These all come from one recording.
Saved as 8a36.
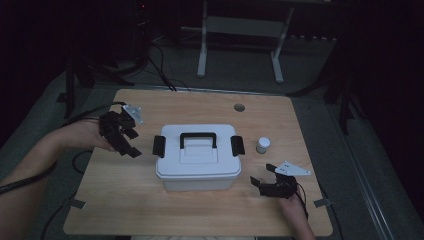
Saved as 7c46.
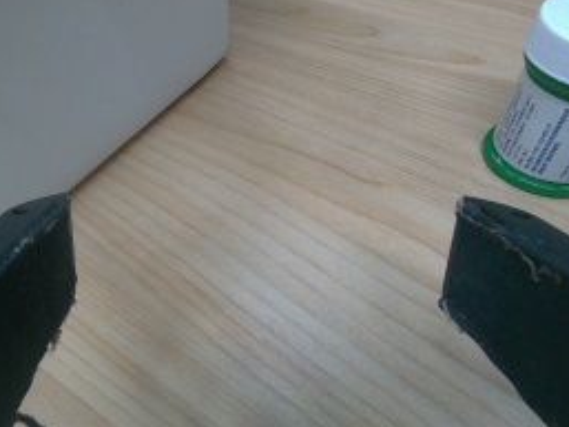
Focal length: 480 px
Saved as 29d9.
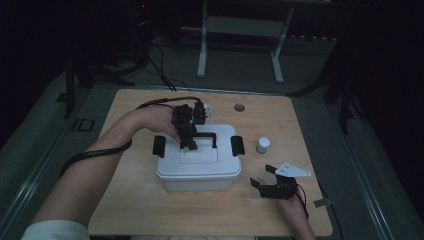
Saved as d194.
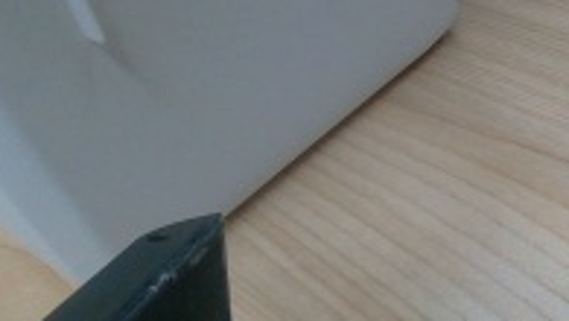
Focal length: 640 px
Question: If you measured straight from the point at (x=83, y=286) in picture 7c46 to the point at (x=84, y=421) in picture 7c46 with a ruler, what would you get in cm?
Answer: Roughly 4.3cm

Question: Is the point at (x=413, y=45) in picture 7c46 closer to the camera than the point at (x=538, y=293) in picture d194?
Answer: No

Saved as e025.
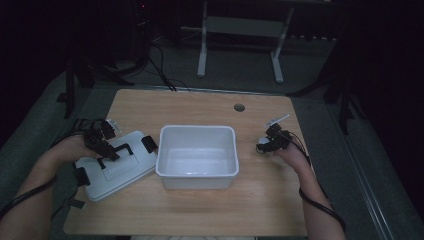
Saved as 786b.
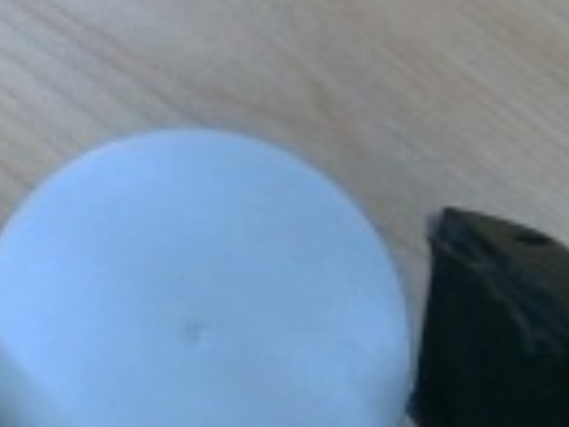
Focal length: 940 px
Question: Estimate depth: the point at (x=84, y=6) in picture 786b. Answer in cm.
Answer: Roughly 14.8cm

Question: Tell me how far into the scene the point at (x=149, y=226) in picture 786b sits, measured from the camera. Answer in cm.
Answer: Roughly 7.3cm

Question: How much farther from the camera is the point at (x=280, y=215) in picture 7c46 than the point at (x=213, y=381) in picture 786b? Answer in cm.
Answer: 9.7cm

